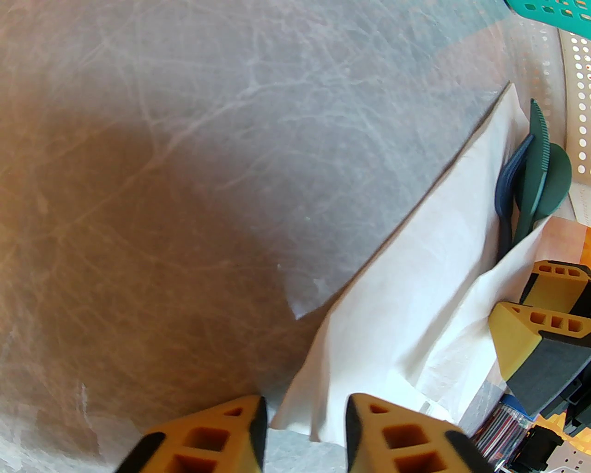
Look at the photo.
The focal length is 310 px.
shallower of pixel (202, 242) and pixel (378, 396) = Pixel (202, 242).
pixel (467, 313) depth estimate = 132 millimeters.
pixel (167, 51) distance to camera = 51 millimeters.
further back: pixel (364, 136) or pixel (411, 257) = Pixel (411, 257).
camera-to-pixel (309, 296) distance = 88 millimeters.
